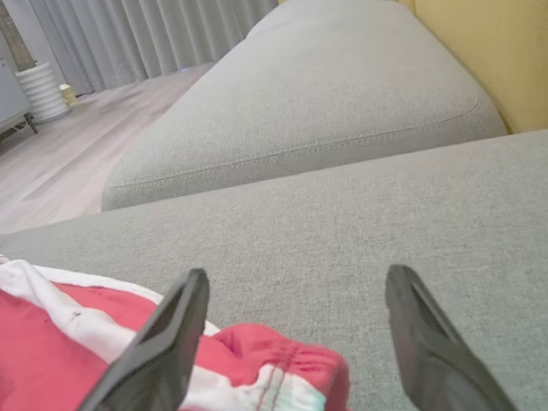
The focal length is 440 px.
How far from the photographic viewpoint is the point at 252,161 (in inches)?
22.12

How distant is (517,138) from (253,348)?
0.950ft

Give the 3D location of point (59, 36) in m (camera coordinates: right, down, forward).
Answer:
(-1.758, -1.383, 3.800)

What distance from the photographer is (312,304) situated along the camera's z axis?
20.7 centimetres

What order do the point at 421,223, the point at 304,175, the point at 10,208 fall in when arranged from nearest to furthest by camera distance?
1. the point at 421,223
2. the point at 304,175
3. the point at 10,208

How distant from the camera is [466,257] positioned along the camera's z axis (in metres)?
0.21

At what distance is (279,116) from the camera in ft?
1.96

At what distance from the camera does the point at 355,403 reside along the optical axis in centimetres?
15.5

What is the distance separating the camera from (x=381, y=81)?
611 mm

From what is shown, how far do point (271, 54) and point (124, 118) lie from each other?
197.4 centimetres

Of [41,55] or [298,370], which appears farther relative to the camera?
[41,55]

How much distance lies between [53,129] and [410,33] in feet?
9.05

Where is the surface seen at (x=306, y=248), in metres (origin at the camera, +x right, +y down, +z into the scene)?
(0.019, 0.025, 0.251)

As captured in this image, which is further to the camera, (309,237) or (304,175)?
(304,175)

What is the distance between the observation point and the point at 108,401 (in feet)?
0.23

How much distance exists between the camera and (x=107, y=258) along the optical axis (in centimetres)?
31.7

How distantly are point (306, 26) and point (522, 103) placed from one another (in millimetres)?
785

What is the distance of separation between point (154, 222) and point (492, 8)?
0.50 metres

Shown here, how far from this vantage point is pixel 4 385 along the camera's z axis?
194mm

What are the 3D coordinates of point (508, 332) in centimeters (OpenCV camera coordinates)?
(9.1, 4.9, 16.3)

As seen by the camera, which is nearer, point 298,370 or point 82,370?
point 298,370

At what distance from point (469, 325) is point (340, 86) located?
49.8cm

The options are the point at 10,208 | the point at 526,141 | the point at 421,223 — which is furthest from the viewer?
the point at 10,208
